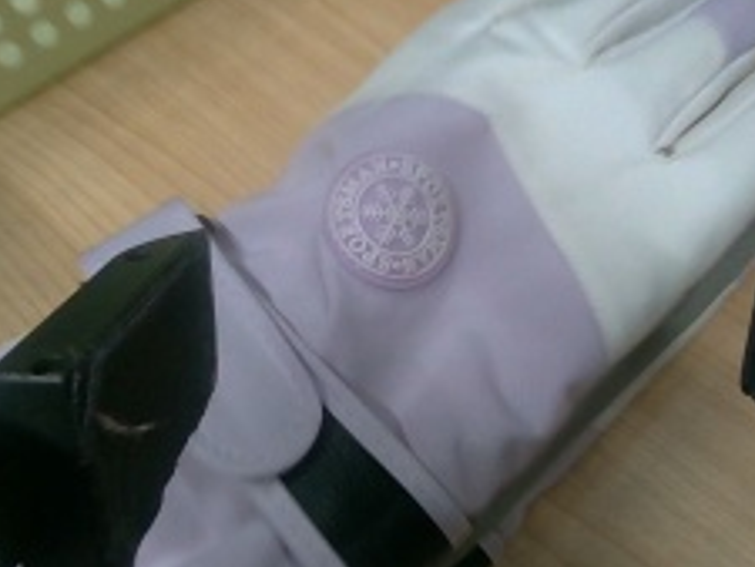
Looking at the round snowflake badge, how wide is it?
26 mm
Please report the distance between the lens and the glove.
152 mm
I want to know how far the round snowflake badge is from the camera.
152 mm
